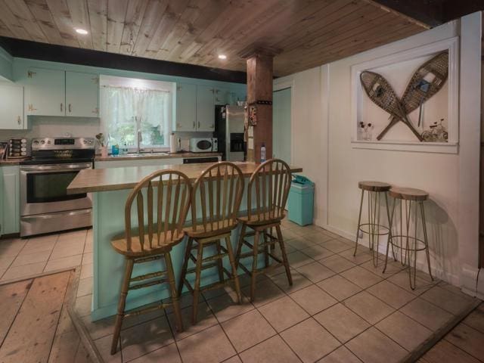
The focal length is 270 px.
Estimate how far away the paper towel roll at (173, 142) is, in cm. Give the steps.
Edge pixels: (173, 132), (173, 153)
True size ~ 35.7 cm
Apparent size = 153 - 132 = 21 px
Distance = focal length * true size / apparent size = 270 * 35.7 / 21 = 459.0 cm
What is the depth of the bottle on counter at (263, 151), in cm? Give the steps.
Edge pixels: (263, 142), (263, 162)
True size ~ 21.7 cm
Apparent size = 162 - 142 = 20 px
Distance = focal length * true size / apparent size = 270 * 21.7 / 20 = 292.9 cm
